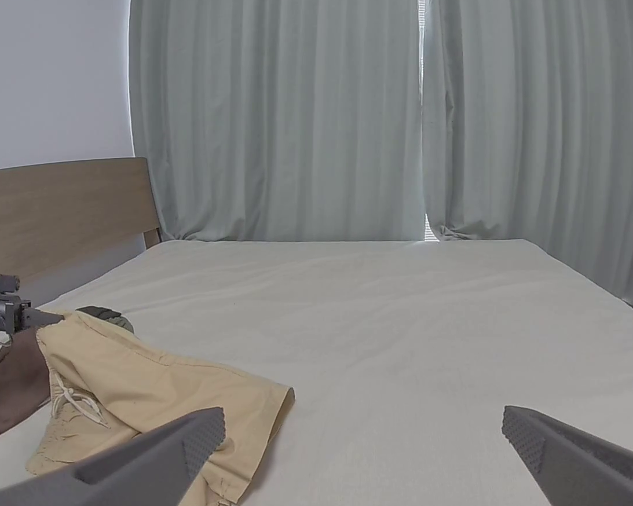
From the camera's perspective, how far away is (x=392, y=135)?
1287mm

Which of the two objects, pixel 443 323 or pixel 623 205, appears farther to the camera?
pixel 623 205

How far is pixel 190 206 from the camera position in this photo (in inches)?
62.21

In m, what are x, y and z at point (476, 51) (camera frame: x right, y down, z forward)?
(0.674, -0.900, 1.054)

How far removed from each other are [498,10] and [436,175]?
844 millimetres

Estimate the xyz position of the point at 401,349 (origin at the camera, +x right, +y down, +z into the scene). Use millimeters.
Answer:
(168, 195, 568)

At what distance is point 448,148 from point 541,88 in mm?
546

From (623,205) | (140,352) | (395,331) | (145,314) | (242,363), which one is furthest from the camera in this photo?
(623,205)

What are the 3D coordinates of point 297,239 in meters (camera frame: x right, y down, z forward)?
(-0.096, -0.066, 1.544)

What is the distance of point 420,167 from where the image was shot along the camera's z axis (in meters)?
1.311

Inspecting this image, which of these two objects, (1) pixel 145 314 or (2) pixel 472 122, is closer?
(1) pixel 145 314

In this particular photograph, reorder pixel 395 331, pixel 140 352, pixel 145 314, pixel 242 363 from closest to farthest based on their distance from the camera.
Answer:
pixel 140 352 < pixel 242 363 < pixel 395 331 < pixel 145 314

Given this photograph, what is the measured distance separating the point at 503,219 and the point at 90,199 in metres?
1.917

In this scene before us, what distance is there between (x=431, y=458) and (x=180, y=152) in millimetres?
1661

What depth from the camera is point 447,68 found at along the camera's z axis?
3.708 ft

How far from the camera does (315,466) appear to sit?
340mm

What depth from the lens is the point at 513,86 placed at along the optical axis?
3.517 feet

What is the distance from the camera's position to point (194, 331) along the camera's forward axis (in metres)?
0.705

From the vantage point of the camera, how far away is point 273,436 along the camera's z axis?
395 mm

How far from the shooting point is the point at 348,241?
1.443 meters

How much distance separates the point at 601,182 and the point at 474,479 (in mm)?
1588

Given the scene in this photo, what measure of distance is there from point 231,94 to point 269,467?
1.522 meters
